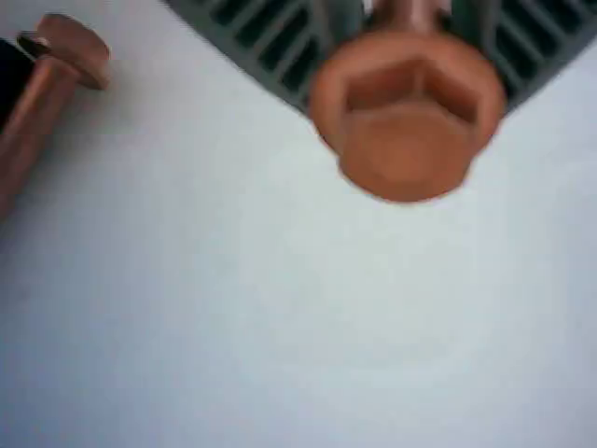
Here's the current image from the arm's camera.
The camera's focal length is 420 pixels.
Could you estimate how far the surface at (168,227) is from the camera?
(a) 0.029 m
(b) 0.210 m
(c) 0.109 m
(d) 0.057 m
(b)

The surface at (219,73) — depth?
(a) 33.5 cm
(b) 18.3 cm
(b)

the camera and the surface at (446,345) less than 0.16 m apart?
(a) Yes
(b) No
(b)

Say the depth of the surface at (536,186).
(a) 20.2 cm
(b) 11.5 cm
(a)

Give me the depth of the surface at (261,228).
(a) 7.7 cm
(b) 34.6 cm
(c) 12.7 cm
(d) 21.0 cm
(d)

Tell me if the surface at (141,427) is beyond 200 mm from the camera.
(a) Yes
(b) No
(a)

